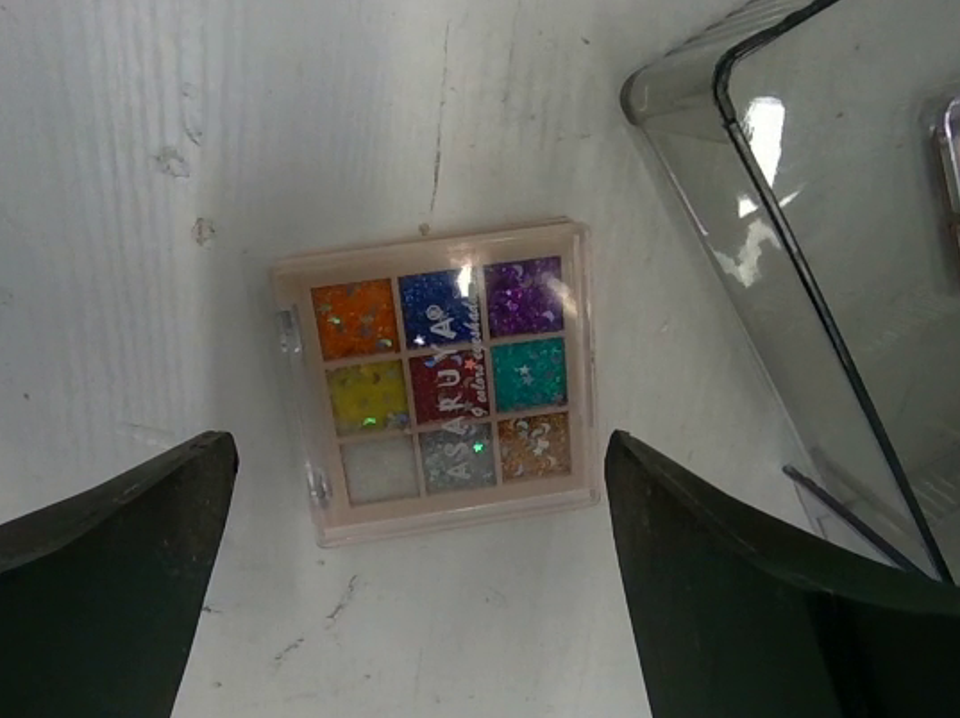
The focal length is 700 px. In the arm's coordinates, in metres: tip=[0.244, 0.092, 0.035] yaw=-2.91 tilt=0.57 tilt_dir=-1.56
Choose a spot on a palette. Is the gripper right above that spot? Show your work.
Palette: pixel (438, 379)
Where the gripper would land: (409, 415)
Offset right in the image ≈ 0.007 m
Offset up in the image ≈ 0.009 m
Image right, in the arm's axes = (cos(yaw), sin(yaw)) = (cos(-2.91), sin(-2.91)) = (-0.973, -0.230)
Image up, in the arm's axes = (-sin(yaw), cos(yaw)) = (0.230, -0.973)
Move = offset right × image right + offset up × image up = 0.007 × (-0.973, -0.230) + 0.009 × (0.230, -0.973) = (-0.005, -0.010) m
Target = tip + move = (0.244, 0.092) + (-0.005, -0.010) = (0.239, 0.082) m
Distance to move = √((-0.005)² + (-0.010)²) = 0.011 m
Lined up (within 0.02 m)? 0.011 < 0.02, so yes
